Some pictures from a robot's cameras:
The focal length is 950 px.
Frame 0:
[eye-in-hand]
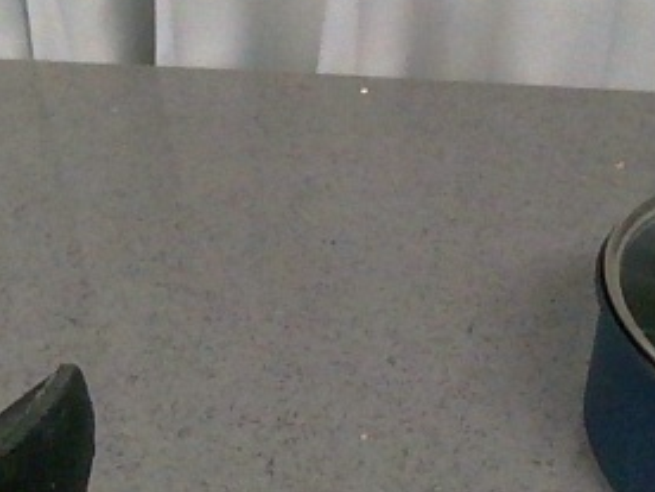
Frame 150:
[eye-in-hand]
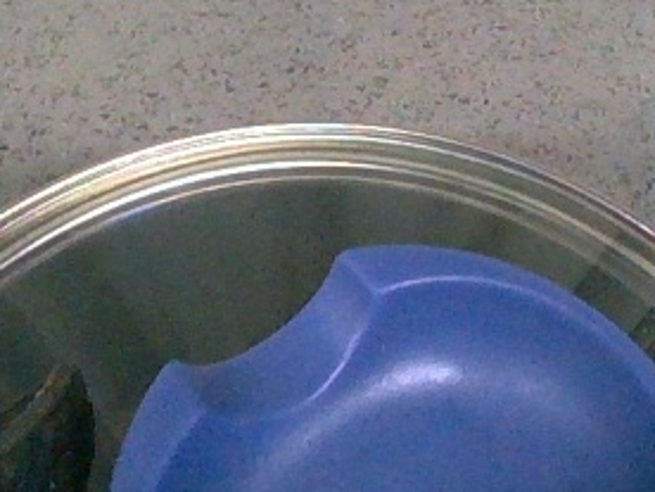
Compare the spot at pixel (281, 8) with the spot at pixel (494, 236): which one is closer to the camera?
the spot at pixel (494, 236)

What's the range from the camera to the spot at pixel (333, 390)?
9.7 centimetres

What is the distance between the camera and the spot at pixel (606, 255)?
16.4 centimetres

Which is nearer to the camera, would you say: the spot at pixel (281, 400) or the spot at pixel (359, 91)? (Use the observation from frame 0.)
the spot at pixel (281, 400)

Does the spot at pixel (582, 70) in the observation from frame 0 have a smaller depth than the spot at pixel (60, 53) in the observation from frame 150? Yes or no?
no

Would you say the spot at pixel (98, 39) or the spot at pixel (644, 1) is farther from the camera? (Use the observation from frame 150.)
the spot at pixel (644, 1)

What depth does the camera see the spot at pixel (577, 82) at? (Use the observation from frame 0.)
72.3 centimetres

